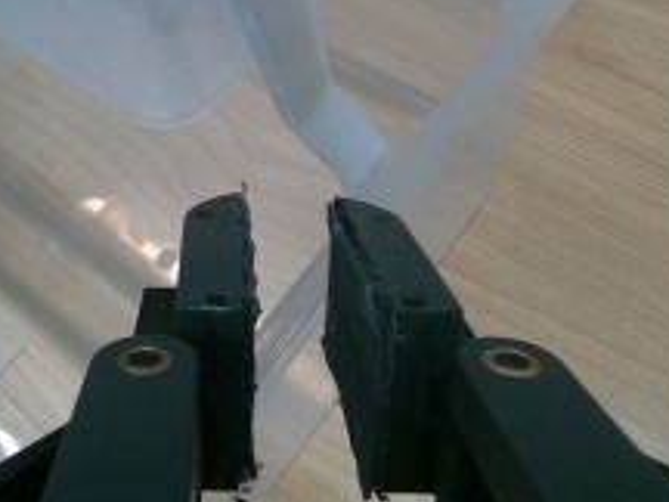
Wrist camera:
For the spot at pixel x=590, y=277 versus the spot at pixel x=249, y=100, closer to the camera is the spot at pixel x=590, y=277.
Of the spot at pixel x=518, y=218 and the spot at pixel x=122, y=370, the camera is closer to the spot at pixel x=122, y=370.
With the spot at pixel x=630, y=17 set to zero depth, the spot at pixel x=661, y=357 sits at -2.3 inches.
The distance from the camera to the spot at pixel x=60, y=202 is 9.5 inches.
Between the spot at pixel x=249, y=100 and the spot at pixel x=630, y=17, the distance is 5.8 inches.
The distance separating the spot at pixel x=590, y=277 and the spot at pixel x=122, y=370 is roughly 7.1 inches.
